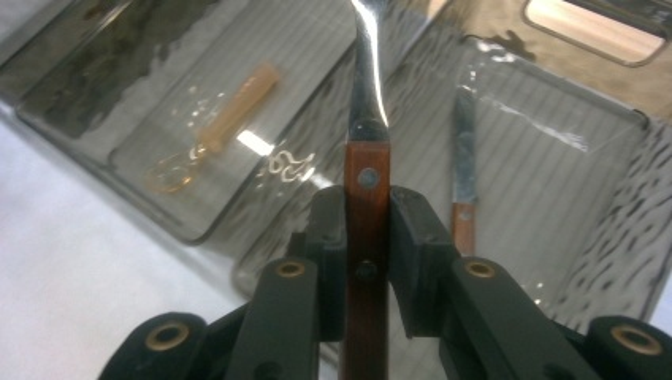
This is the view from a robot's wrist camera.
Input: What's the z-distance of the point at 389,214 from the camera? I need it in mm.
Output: 87 mm
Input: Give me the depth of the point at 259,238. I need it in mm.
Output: 227 mm
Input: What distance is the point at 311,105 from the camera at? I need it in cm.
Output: 18.7 cm
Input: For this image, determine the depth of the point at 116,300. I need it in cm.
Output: 23.6 cm
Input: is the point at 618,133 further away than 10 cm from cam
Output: Yes
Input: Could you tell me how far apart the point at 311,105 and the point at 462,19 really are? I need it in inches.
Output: 5.9 in
